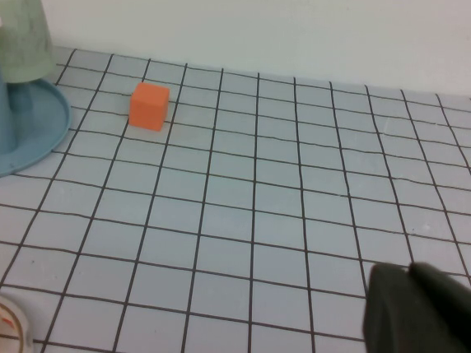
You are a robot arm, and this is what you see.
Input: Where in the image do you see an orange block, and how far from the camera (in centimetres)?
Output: <148, 106>, 54.4 cm
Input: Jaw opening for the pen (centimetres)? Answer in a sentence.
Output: I don't see a pen.
